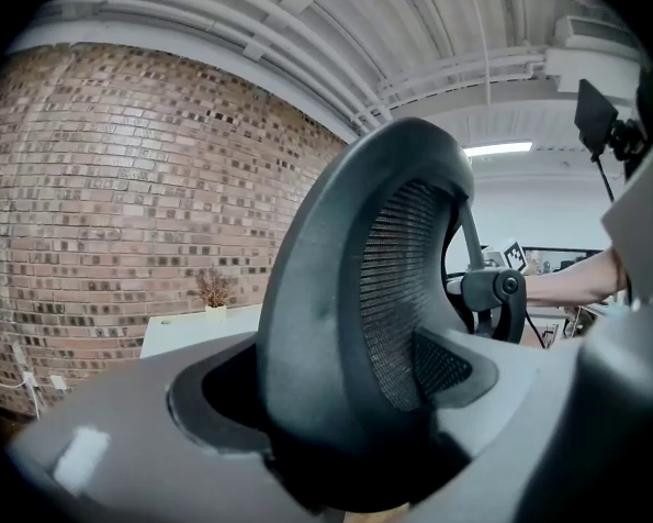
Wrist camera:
<question>How far is the point at 299,262 from the point at 338,204?
A) 2 cm B) 3 cm</question>
<answer>B</answer>
<question>Check whether the distance from the camera to the point at 342,214 is below 3 cm.
A) No B) Yes</question>
<answer>A</answer>
<question>Depth estimate for the point at 338,204, please.
A) 4 cm B) 12 cm C) 7 cm D) 21 cm</question>
<answer>C</answer>
<question>Does the point at 179,164 appear deeper in the image than the point at 299,262?
A) Yes B) No</question>
<answer>A</answer>
<question>Depth of the point at 273,320 from the viewer?
A) 11 cm B) 4 cm C) 2 cm D) 6 cm</question>
<answer>D</answer>
